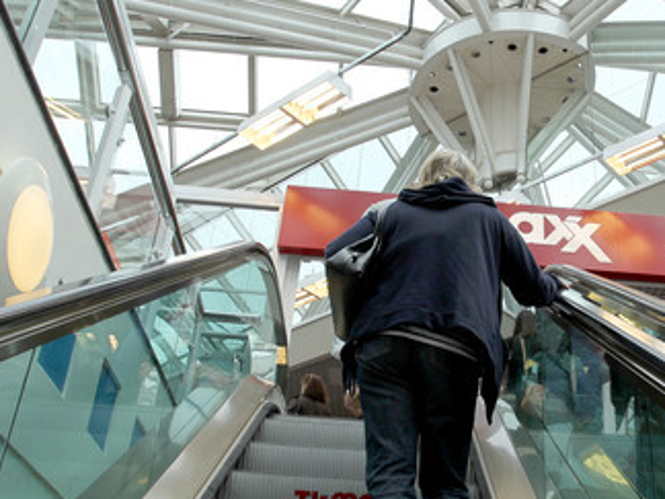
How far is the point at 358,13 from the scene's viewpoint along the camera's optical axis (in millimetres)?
16683

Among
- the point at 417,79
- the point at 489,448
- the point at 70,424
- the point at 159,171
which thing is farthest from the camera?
the point at 417,79

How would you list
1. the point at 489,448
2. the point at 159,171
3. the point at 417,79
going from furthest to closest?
the point at 417,79
the point at 159,171
the point at 489,448

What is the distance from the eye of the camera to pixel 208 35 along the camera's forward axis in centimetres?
1739

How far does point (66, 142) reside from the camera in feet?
18.2

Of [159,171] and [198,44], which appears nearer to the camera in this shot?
[159,171]

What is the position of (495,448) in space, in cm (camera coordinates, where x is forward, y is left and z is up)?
(434, -76, -92)

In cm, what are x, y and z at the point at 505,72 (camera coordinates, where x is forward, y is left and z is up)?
(1537, -284, 287)

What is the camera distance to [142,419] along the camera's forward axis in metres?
3.55

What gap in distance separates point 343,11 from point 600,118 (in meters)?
5.43

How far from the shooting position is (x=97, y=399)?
3.12 meters

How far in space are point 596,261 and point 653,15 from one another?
740cm

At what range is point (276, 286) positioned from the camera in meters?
7.30

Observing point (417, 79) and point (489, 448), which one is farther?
point (417, 79)

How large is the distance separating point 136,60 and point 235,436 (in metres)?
3.02

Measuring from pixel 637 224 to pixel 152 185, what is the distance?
5.90m

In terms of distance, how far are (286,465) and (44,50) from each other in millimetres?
2446

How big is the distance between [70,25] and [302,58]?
41.5 feet

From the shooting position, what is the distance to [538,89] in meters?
16.1

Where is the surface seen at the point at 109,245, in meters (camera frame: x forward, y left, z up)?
(6.42, 1.38, 0.02)

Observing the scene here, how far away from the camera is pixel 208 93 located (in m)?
19.4

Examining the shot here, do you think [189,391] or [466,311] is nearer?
[466,311]

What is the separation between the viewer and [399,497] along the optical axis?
9.80 feet
